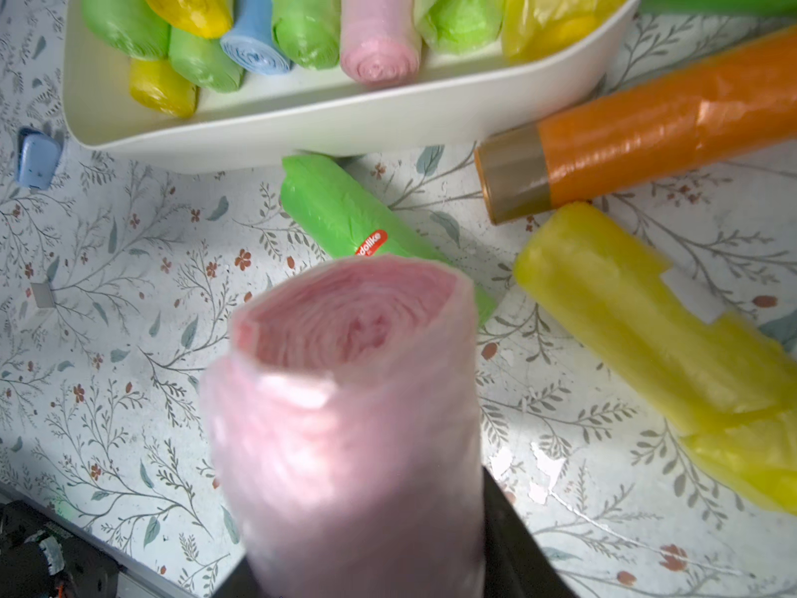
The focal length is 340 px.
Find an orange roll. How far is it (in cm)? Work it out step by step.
Location: (687, 125)
Endpoints: (677, 70), (709, 163)
Apparent size = sqrt((709 - 677)^2 + (163 - 70)^2) = 98 px
True size: about 3.9 cm
Distance = focal length * true size / apparent size = 340 * 3.9 / 98 = 13.5 cm
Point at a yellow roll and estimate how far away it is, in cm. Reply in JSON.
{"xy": [687, 363], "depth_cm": 13.3}
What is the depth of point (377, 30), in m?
0.18
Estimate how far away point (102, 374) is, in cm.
33.9
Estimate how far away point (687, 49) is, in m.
0.17
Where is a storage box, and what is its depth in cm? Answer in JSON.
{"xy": [299, 125], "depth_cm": 17.9}
